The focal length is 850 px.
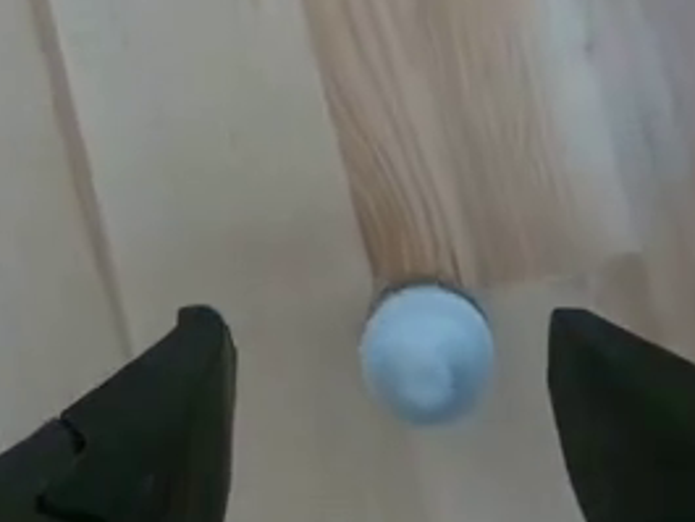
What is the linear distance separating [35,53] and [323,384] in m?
0.077

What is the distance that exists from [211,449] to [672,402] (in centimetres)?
4.6

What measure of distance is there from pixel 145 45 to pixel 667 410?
0.106m

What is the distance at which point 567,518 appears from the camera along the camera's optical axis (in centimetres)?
14.3

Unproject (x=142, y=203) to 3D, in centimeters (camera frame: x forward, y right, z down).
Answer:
(14.7, -3.6, -1.0)

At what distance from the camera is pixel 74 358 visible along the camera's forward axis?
0.490 feet

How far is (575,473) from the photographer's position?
0.101 metres

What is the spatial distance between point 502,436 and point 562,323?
4.4 cm

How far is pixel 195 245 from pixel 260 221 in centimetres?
1.2

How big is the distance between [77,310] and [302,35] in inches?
2.44

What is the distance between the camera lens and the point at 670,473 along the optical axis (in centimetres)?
8.0

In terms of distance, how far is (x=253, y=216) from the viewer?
145 mm

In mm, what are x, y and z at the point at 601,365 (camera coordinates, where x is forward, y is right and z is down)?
(91, 27, 11)

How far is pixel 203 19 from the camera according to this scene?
14.4 cm

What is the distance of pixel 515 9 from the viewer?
0.458 ft

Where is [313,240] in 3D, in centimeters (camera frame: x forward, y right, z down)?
(14.5, -0.6, -0.4)

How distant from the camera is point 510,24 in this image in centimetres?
14.0

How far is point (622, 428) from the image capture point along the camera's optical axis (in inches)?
3.47
